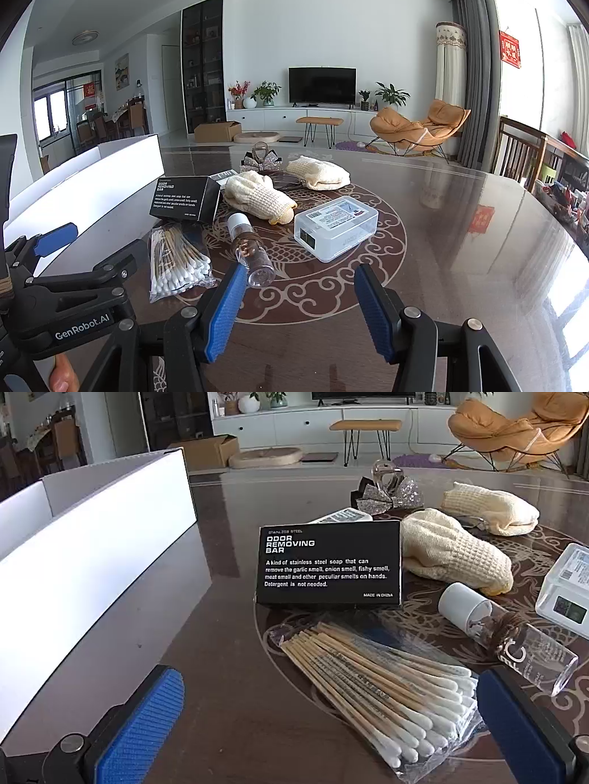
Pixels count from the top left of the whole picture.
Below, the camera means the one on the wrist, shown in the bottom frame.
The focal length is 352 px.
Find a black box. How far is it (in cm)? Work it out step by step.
Location: (329, 565)
Edge pixels: (258, 561), (400, 561)
Size in the image = 400 − 258 = 142 px
Actual size ≈ 10.0 cm
Depth = focal length × actual size / size in the image = 352 × 10.0 / 142 = 24.8 cm
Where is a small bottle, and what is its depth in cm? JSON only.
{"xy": [513, 634], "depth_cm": 19.0}
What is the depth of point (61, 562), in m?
0.223
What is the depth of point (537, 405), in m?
1.873
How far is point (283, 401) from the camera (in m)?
2.786
